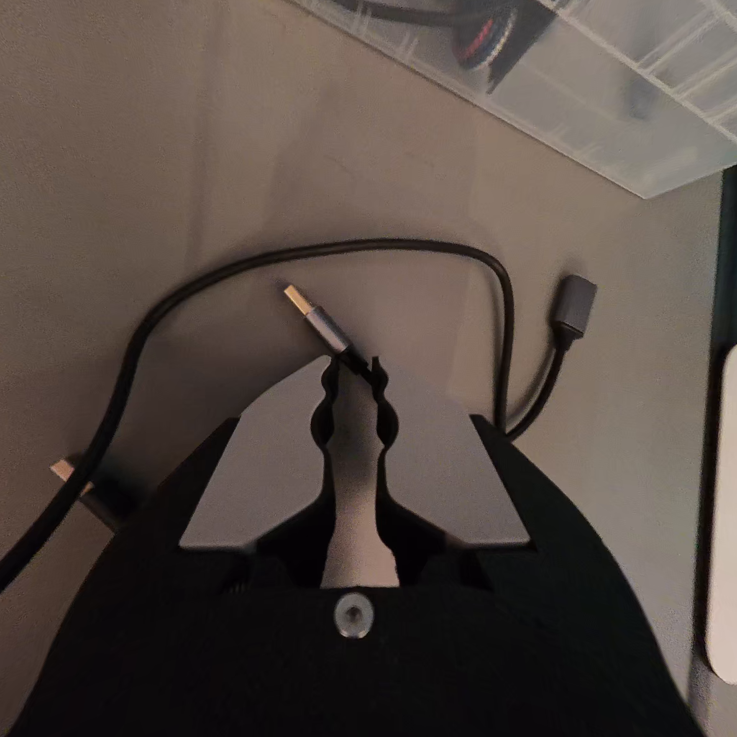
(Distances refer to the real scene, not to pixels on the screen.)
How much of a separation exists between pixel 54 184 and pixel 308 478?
13.8cm

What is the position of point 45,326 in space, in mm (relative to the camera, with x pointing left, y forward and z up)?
(111, 113, 14)

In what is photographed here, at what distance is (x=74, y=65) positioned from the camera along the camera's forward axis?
0.405 ft

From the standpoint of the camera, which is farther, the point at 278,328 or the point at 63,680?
the point at 278,328

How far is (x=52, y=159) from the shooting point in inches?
4.66

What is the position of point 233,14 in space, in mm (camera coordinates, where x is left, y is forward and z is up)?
(57, 146, 147)

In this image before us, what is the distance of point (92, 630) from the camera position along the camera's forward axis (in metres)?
0.049

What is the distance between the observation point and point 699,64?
0.476 ft

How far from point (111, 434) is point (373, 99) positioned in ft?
0.597

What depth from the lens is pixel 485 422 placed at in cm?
9.5

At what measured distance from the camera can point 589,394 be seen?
0.199 m

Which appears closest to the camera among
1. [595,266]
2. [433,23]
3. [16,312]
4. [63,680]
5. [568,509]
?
[63,680]

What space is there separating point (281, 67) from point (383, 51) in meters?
0.053

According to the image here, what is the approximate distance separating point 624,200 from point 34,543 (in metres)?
0.320

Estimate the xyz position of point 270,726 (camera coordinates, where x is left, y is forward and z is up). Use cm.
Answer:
(1.2, 3.8, -4.3)

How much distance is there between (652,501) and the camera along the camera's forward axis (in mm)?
209

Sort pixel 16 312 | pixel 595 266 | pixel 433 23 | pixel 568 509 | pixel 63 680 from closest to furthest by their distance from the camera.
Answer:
pixel 63 680, pixel 568 509, pixel 16 312, pixel 433 23, pixel 595 266

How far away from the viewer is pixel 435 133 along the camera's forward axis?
0.177m

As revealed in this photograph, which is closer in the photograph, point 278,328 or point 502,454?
point 502,454

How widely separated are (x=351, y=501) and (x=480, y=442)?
7.8cm

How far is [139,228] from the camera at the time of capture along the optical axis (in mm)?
126

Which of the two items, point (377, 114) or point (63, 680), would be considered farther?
point (377, 114)

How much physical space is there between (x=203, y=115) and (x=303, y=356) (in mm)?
104
